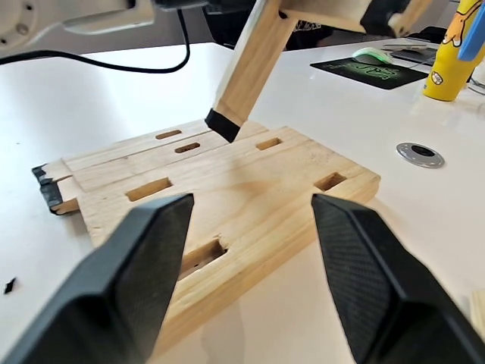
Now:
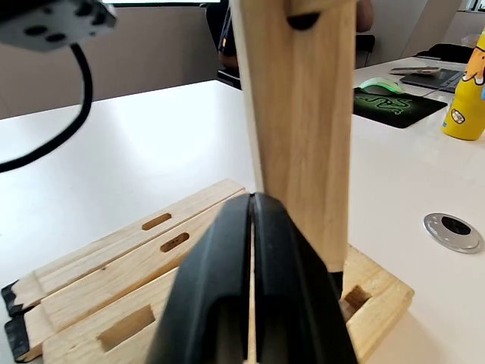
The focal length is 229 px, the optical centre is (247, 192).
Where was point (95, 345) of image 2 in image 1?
[124, 197]
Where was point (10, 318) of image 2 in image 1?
[41, 186]
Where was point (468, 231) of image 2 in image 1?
[433, 154]
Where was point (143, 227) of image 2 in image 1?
[156, 137]
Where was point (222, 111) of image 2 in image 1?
[220, 68]
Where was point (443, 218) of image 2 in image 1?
[413, 146]
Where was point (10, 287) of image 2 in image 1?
[40, 167]
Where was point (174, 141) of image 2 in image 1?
[175, 88]
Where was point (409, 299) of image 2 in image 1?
[376, 182]
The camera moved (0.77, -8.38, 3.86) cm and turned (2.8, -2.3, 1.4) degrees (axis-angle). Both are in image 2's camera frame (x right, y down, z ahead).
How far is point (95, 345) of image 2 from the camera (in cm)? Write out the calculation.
In image 1: (124, 197)
Lens distortion: small
Corrected for the turn = (124, 197) rotated by (-2.8, 2.3, -1.4) degrees = (136, 211)
Disparity in y = 211 − 345 = -134 px
Pixels from centre = 211 − 192 = 19 px
Depth = (focal length × move down − pixels from centre × move ahead) ÷ disparity = (229 × (-8.38) − 19 × 3.86) ÷ (-134) = (-1919.02 − 73.34) ÷ (-134) = -1992.36 ÷ (-134) = 14.9 cm
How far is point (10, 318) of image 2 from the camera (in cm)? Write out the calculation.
In image 1: (41, 186)
Lens distortion: too large to triangulate
Estimated depth ≈ 16.5 cm
